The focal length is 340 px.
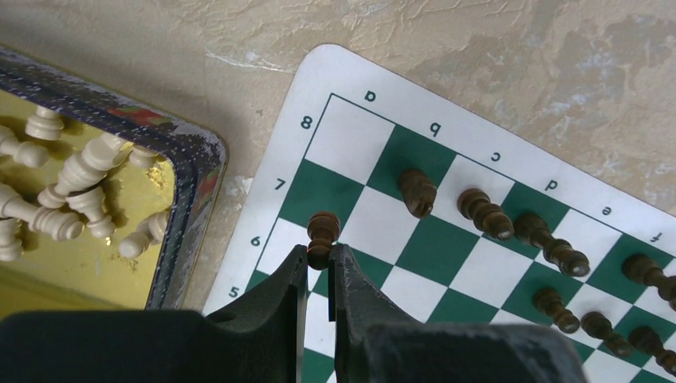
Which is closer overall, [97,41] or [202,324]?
[202,324]

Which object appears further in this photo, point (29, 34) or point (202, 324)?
point (29, 34)

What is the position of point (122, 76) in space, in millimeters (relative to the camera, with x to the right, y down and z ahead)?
(-113, -60, 173)

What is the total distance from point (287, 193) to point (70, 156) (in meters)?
0.12

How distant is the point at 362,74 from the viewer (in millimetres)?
171

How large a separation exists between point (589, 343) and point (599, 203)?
0.317ft

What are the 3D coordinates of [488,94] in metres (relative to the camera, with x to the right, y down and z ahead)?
(0.075, -0.051, 0.175)

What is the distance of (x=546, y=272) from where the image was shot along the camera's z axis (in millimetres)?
204

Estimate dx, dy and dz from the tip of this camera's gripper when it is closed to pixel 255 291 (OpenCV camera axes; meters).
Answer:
(-0.016, 0.001, -0.057)

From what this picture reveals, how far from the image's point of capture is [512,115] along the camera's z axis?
17.8 centimetres

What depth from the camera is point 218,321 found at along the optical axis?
0.07 m

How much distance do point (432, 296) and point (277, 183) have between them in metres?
0.12

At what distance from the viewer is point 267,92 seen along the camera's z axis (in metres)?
0.17

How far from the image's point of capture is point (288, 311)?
0.08 meters

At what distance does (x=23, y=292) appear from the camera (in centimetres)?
20.6

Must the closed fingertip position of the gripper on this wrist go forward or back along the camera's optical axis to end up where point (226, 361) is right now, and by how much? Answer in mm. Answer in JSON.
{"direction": "back", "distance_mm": 104}

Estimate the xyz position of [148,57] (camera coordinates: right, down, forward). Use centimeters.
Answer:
(-9.8, -6.9, 17.0)

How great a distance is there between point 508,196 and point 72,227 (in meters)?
0.24

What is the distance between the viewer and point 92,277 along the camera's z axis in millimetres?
203

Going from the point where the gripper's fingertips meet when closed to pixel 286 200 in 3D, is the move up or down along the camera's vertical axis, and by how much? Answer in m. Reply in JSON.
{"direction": "up", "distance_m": 0.022}

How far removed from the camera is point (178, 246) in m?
0.15

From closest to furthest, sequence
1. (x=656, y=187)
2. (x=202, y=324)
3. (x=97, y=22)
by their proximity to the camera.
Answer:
(x=202, y=324)
(x=97, y=22)
(x=656, y=187)

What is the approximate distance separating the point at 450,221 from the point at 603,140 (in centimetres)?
9.1

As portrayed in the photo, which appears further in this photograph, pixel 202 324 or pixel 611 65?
pixel 611 65

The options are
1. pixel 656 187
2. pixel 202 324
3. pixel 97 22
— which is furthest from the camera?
pixel 656 187

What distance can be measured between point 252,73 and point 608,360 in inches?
11.13

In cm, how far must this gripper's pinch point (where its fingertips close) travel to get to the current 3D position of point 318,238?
0.7
